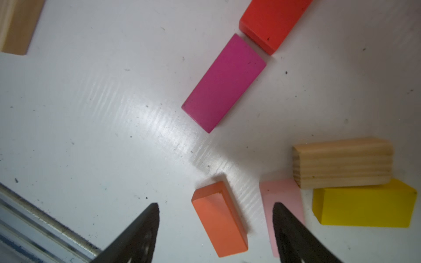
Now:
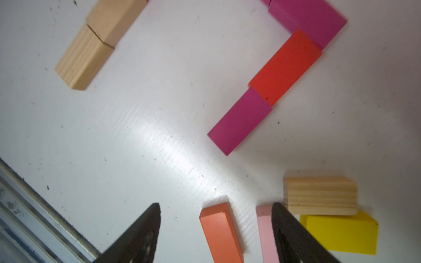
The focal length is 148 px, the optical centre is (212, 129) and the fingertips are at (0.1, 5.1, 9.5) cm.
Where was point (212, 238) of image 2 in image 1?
[209, 222]
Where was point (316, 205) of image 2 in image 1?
[337, 176]
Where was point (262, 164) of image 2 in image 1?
[265, 130]
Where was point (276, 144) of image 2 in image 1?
[283, 104]
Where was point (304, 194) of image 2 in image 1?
[321, 163]
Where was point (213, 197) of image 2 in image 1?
[207, 175]
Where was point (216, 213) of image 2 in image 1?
[211, 194]
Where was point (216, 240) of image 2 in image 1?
[214, 223]
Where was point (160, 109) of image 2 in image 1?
[126, 71]
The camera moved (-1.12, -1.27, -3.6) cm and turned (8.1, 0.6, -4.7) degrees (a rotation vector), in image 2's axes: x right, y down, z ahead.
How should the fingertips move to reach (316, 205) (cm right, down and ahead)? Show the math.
Match in image 1: (337, 176)
Lens distortion: small
With the camera's turn undone = (337, 176) rotated by (-8.1, -0.6, 4.7) degrees = (337, 211)
Parallax in x = 337 - 316 = 21 px
Pixels from centre = 337 - 212 = 125 px
Depth = (focal length × move right - pixels from centre × move ahead) / parallax = (148 × (-1.12) - 125 × (-3.6)) / 21 = (-165.76 - (-450)) / 21 = 284.24 / 21 = 13.5 cm
Right of the camera ≈ 9.6 cm
Down from the camera ≈ 6.5 cm
Offset = (right, down, depth) - fingertips = (9.6, 6.5, 13.5) - (0.1, 5.1, 9.5) = (9.5, 1.4, 4.0) cm
Between the fingers? no
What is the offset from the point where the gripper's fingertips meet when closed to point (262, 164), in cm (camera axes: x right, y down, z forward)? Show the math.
Match in image 1: (265, 130)
Lens distortion: small
With the camera's turn undone = (265, 130) rotated by (-8.1, -0.6, 4.7) degrees = (263, 155)
Parallax in y = 155 - 164 = -9 px, too small to triangulate
Depth by eye ≈ 15.5 cm
Right of the camera ≈ 5.2 cm
Down from the camera ≈ 3.4 cm
Offset = (right, down, depth) - fingertips = (5.2, 3.4, 15.5) - (0.1, 5.1, 9.5) = (5.1, -1.7, 6.0) cm
Between the fingers? no
